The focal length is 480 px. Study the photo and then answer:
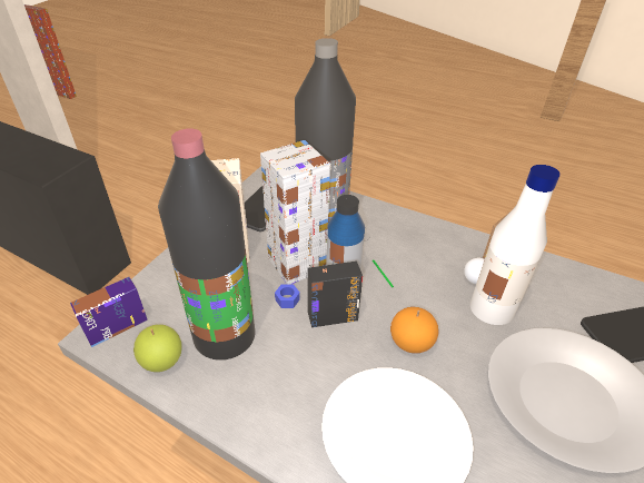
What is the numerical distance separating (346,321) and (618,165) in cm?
217.7

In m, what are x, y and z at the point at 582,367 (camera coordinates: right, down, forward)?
(0.323, 0.158, 0.640)

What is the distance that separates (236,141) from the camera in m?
2.503

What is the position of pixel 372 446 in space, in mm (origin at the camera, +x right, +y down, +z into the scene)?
(55, 232, 551)

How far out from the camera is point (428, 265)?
779mm

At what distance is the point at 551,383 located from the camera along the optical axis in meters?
0.623

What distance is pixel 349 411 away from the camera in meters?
0.577

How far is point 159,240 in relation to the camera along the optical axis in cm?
191.1

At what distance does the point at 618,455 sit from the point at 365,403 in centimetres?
26.9

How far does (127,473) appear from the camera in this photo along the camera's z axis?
1222 millimetres

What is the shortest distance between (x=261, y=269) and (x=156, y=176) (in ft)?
5.549

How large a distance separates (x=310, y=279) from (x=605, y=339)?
0.394m

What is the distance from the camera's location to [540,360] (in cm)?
64.6

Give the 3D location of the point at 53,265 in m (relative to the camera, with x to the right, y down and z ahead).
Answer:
(-0.984, 0.086, 1.675)

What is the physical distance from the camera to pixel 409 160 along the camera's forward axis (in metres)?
2.376

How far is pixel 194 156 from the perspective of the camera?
0.460 m

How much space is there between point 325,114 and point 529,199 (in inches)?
10.98
